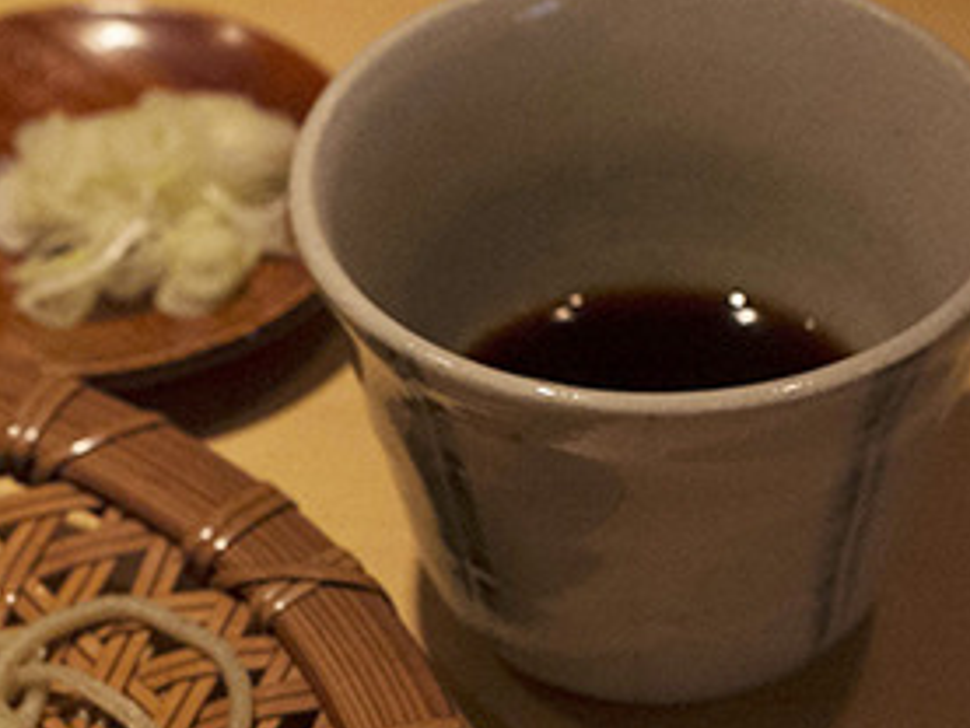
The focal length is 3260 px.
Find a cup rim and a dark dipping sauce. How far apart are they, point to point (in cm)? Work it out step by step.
Cup rim: pixel (660, 400), depth ≈ 33.2 cm
Dark dipping sauce: pixel (660, 341), depth ≈ 38.5 cm
Gap across the image ≈ 1.5 cm
Depth gap = 38.5 - 33.2 = 5.3 cm
Total distance = sqrt(gap across the image^2 + depth gap^2) = sqrt(1.5^2 + 5.3^2) = 5.5 cm
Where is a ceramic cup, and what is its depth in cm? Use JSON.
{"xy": [656, 201], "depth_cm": 39.2}
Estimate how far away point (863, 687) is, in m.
0.39
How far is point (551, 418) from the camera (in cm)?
33.8
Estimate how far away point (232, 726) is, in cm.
35.9
